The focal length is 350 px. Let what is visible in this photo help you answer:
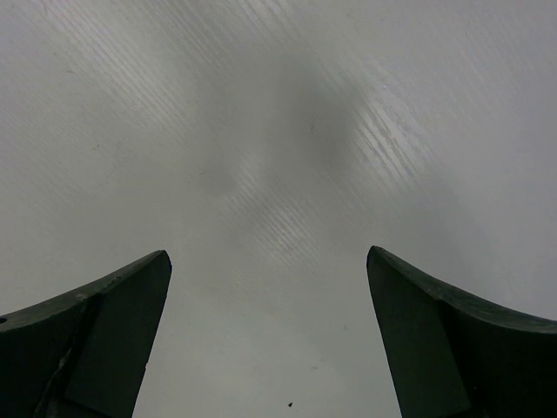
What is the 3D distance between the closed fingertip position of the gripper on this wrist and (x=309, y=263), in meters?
0.076

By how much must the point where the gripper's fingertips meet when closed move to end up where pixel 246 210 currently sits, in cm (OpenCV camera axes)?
(-1.5, -2.0, 5.8)

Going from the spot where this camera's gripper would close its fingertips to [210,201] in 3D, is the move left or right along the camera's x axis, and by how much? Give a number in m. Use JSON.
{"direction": "left", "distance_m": 0.037}

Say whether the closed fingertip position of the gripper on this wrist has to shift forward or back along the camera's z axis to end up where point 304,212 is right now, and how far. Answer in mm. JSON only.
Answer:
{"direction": "forward", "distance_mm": 56}

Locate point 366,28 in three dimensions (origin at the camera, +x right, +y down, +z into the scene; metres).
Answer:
(0.042, -0.089, 0.165)

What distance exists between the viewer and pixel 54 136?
19.6 centimetres

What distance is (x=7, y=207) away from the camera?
216 mm

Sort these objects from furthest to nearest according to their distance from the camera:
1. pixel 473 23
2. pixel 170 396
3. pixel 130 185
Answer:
pixel 170 396 > pixel 130 185 > pixel 473 23

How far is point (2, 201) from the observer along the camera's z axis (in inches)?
8.46

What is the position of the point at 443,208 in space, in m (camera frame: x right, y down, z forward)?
(0.095, -0.002, 0.200)

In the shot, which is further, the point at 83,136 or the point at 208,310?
the point at 208,310

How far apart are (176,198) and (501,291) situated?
0.705 ft

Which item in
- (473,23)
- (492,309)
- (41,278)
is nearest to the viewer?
(492,309)

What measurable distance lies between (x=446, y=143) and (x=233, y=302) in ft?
0.541

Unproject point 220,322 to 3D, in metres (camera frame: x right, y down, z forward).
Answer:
(-0.042, 0.079, 0.243)

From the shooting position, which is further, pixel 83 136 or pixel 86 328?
pixel 83 136

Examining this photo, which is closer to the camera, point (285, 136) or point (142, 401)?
point (285, 136)

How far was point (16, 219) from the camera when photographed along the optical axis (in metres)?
0.219

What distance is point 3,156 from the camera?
0.202 m

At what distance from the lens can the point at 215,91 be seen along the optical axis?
0.594 ft

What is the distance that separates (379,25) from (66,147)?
0.601 ft

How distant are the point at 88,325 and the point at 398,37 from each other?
175 mm

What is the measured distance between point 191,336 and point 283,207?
123 mm

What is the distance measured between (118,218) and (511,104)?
0.232 meters

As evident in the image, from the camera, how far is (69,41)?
0.175 m

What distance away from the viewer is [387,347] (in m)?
0.124

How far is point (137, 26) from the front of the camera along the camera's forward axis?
17.1cm
